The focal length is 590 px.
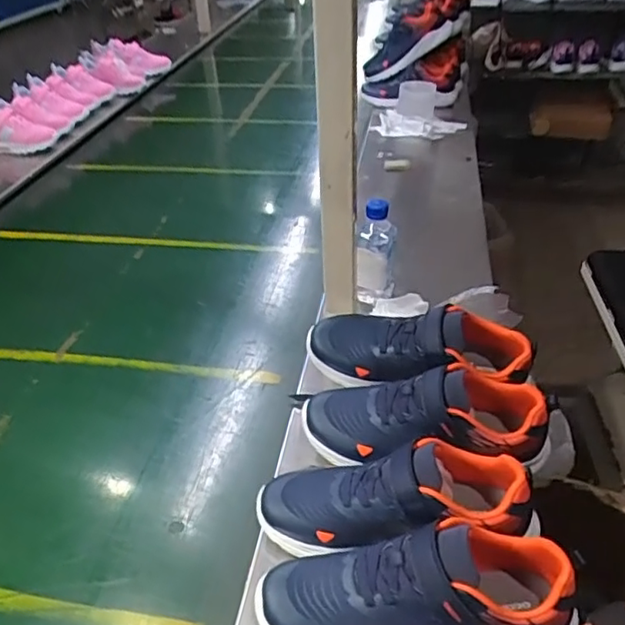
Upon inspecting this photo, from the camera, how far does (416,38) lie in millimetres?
1523

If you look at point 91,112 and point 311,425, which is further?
point 91,112

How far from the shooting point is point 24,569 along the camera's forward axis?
0.60 metres

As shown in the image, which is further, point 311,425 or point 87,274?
point 87,274

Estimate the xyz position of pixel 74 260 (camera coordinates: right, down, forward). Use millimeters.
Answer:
(-414, -90, 1028)

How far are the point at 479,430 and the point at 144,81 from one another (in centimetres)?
145.0

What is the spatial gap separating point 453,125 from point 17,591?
1.32m

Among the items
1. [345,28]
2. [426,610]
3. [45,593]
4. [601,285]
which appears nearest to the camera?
[426,610]

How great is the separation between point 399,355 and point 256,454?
20.9 cm

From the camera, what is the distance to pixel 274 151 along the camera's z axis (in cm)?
146.4

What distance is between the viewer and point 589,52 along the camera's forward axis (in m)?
2.15

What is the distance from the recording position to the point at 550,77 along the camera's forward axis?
2.14m

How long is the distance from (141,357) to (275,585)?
431 millimetres

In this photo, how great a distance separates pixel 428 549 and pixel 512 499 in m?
0.10

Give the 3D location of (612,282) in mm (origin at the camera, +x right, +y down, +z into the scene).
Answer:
(639, -65, 1261)

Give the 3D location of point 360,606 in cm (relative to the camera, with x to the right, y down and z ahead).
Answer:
(3.9, 23.9, 48.2)

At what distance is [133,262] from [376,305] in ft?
1.45

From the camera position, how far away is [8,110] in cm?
133.9

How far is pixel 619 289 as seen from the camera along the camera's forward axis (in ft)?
4.17

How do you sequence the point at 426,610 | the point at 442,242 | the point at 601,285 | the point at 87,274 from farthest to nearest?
the point at 442,242 → the point at 601,285 → the point at 87,274 → the point at 426,610

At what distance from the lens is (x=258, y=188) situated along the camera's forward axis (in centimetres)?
134.5

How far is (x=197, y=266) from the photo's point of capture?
3.449ft

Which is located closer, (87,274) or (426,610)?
(426,610)
